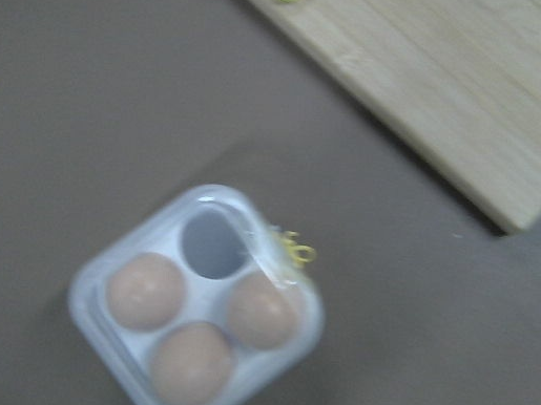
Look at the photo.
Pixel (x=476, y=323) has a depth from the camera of 0.260 m.
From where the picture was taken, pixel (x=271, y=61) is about 0.288 m away.
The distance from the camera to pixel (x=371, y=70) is 0.267 m.
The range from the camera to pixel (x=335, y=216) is 0.274 m.
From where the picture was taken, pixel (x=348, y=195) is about 0.274 m away.
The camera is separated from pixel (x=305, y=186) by 0.277 m.
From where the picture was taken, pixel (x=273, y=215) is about 0.277 m away.
